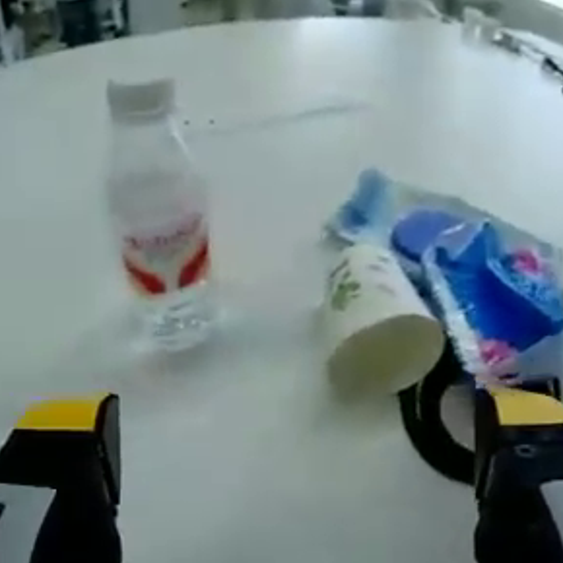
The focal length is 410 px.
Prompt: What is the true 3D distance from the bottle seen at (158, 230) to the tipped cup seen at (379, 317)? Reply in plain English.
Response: They're about 120 mm apart.

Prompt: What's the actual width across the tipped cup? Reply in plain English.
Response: It measures about 62 mm.

